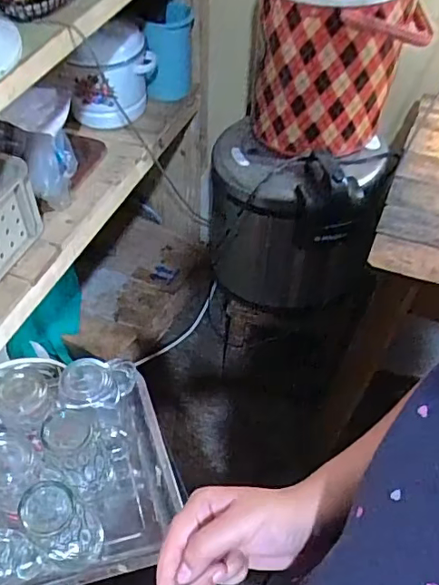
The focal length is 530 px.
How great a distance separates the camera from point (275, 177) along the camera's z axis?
3.751 feet

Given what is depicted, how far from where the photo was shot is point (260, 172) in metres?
1.168

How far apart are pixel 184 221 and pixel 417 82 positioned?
27.26 inches

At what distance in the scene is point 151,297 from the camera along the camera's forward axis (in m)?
1.537

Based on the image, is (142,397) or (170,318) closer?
(142,397)

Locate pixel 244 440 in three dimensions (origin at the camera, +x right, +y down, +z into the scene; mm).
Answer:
(68, 428, 1485)

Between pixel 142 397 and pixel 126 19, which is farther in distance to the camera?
pixel 126 19

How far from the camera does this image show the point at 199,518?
345 mm

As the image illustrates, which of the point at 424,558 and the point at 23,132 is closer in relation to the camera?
the point at 424,558

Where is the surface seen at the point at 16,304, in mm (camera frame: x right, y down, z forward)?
(-356, 22, 892)

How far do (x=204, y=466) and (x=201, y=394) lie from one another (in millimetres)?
239

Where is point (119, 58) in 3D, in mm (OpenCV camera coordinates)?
(-216, -473, 1165)

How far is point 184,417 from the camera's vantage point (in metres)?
1.514

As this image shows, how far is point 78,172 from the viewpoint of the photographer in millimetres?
1104

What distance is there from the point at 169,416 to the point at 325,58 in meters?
0.956

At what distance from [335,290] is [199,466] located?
1.926 ft

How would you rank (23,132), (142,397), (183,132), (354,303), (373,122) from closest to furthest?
1. (142,397)
2. (23,132)
3. (373,122)
4. (354,303)
5. (183,132)

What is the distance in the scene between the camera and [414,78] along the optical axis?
4.554ft

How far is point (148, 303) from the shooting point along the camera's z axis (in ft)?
4.993

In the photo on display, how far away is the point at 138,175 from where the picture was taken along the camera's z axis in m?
1.186

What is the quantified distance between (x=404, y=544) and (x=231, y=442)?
1255mm

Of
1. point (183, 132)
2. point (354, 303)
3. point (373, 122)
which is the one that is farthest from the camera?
point (183, 132)

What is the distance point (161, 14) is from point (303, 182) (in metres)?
0.484
